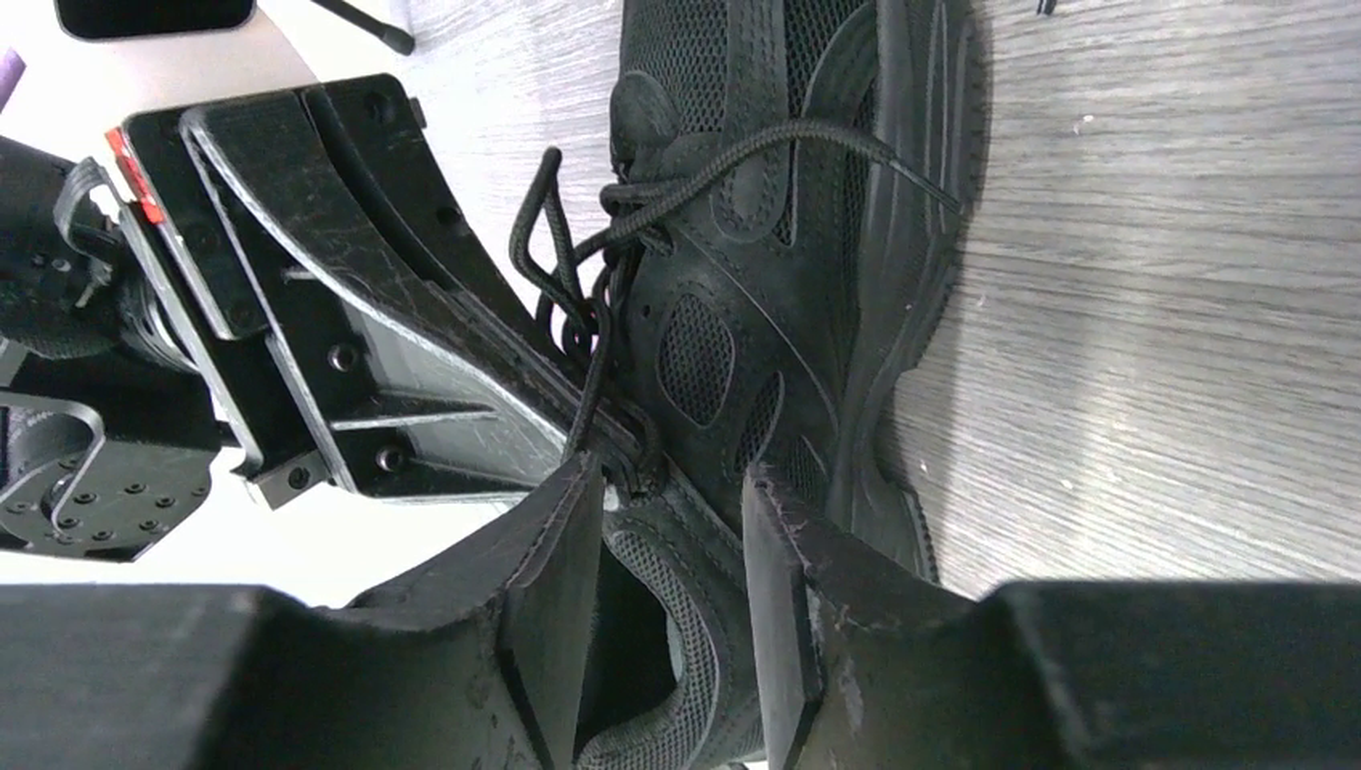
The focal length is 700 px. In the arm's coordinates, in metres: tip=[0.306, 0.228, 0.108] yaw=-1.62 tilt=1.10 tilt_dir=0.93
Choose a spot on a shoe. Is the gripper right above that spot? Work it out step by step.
Shoe: pixel (796, 105)
Spot straight below the gripper: (804, 428)
Error right in the picture ≈ -0.010 m
Error up in the picture ≈ 0.074 m
Picture right, in the arm's axes = (cos(yaw), sin(yaw)) = (cos(-1.62), sin(-1.62)) = (-0.049, -0.999)
Picture up, in the arm's axes = (-sin(yaw), cos(yaw)) = (0.999, -0.049)
Move = error right × picture right + error up × picture up = -0.010 × (-0.049, -0.999) + 0.074 × (0.999, -0.049) = (0.074, 0.006) m
Target = tip + move = (0.306, 0.228) + (0.074, 0.006) = (0.380, 0.234) m
Distance to move = √(0.074² + 0.006²) = 0.074 m
Lined up (within 0.02 m)? 0.074 ≥ 0.02, so no
